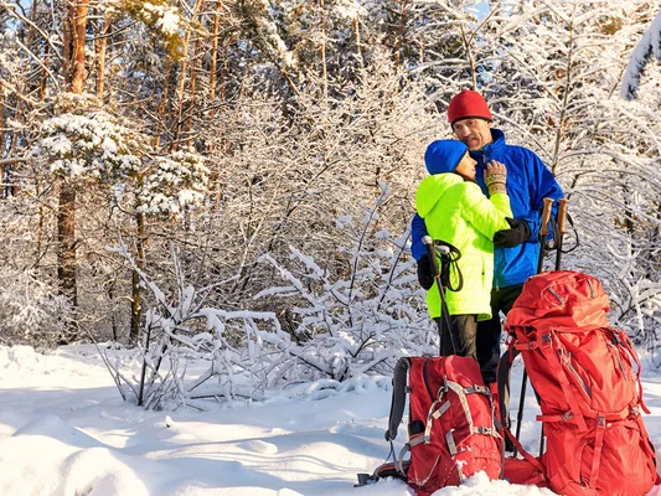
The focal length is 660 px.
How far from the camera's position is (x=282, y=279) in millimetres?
10387

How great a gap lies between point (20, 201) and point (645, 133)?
9666mm

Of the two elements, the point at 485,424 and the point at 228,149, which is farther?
the point at 228,149

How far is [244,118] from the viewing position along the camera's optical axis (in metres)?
12.4

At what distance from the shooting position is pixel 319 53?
69.0ft

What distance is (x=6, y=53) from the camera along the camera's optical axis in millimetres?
13323

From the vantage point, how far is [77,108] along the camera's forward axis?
10.1 m

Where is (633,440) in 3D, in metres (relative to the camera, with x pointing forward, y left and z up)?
(2.53, -1.14, -0.73)

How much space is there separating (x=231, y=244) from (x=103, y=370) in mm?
3838

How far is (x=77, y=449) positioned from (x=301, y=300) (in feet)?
25.0

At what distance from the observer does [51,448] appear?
2747 millimetres

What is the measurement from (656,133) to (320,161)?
546 cm

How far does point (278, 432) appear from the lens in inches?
151

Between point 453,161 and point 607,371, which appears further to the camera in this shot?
point 453,161

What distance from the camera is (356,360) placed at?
549 centimetres

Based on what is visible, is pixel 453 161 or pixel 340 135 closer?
pixel 453 161

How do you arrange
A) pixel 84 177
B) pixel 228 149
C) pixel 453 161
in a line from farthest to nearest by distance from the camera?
pixel 228 149
pixel 84 177
pixel 453 161

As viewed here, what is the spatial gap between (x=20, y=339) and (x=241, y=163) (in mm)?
4857

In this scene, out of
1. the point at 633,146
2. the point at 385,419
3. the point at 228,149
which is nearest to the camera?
the point at 385,419

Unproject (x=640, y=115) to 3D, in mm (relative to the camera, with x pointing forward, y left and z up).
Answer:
(6240, -2886, 1230)

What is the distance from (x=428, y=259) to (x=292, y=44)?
702 inches

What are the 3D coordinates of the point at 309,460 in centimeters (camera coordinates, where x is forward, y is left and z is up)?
(302, 10, -97)

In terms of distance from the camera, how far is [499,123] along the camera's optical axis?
721 cm
